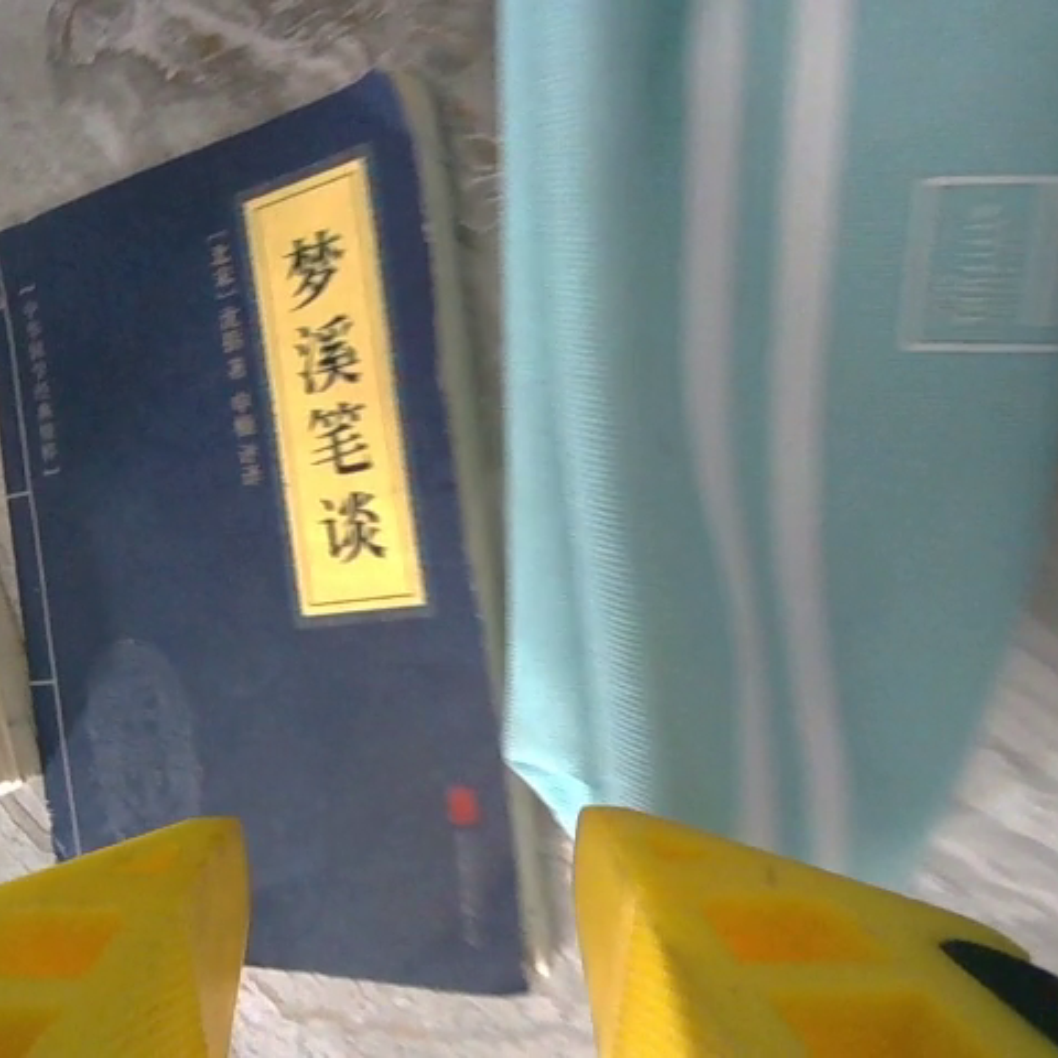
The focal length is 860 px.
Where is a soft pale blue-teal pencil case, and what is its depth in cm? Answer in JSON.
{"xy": [803, 221], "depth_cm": 12.1}
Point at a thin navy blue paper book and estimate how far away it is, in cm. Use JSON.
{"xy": [250, 605], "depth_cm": 19.6}
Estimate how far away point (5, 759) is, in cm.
22.5
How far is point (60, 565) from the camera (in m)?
0.22
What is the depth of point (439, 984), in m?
0.18
